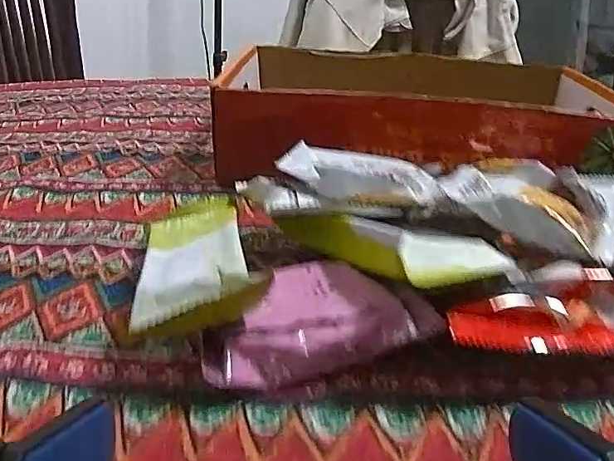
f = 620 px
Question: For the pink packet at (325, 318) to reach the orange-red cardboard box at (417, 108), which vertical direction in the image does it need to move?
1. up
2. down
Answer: 1

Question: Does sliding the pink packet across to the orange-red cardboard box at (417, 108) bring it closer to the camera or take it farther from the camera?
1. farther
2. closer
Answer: 1

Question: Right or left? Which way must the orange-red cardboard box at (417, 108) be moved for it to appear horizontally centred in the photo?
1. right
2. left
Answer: 2

